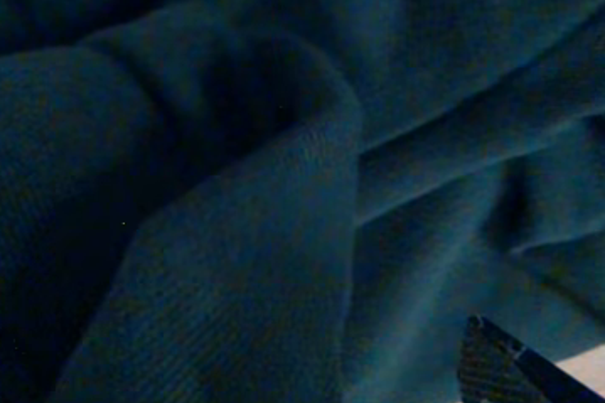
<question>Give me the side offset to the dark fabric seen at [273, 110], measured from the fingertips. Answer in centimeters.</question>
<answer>0.1 cm right</answer>
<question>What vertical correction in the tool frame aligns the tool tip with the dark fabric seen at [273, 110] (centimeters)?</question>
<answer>3.4 cm up</answer>
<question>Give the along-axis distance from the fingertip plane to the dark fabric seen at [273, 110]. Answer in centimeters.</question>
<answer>2.7 cm</answer>
